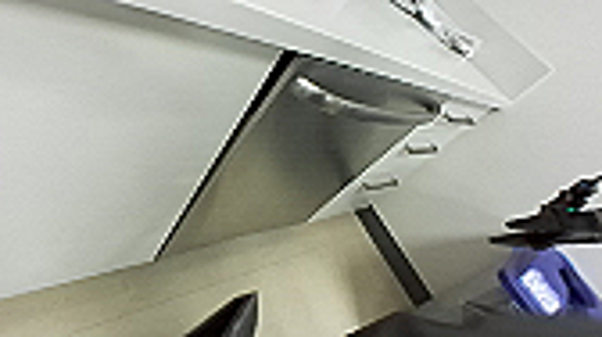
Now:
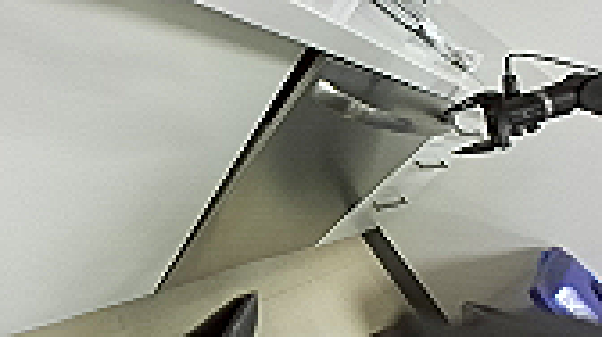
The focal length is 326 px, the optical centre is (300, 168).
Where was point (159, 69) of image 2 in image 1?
[148, 70]
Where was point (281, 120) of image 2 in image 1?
[263, 112]
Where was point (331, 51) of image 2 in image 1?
[308, 52]
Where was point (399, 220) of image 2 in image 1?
[390, 200]
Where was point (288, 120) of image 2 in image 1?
[271, 112]
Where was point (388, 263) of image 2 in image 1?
[378, 238]
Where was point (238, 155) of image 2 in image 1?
[226, 142]
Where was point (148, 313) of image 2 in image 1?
[149, 277]
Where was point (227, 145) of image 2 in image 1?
[215, 133]
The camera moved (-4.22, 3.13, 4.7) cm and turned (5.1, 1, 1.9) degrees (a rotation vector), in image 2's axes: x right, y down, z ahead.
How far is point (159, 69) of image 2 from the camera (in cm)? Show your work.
Same point in image 1: (148, 70)
Lens distortion: small
Without the rotation = (148, 70) rotated by (-5.1, -1, -1.9) degrees = (142, 105)
Disparity in y = 105 - 69 = 36 px
Pixels from centre = 105 - 168 = -63 px
Depth = (focal length * move down - pixels from centre * move ahead) / disparity = (326 * 3.13 - (-63) * 4.7) / 36 = (1020.38 - (-296.1)) / 36 = 1316.48 / 36 = 36.6 cm
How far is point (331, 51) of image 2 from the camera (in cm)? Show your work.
Same point in image 1: (308, 52)
Lens distortion: small
Without the rotation = (308, 52) rotated by (-5.1, -1, -1.9) degrees = (299, 84)
Disparity in y = 84 - 51 = 33 px
Pixels from centre = 84 - 168 = -84 px
Depth = (focal length * move down - pixels from centre * move ahead) / disparity = (326 * 3.13 - (-84) * 4.7) / 33 = (1020.38 - (-394.8)) / 33 = 1415.18 / 33 = 42.9 cm
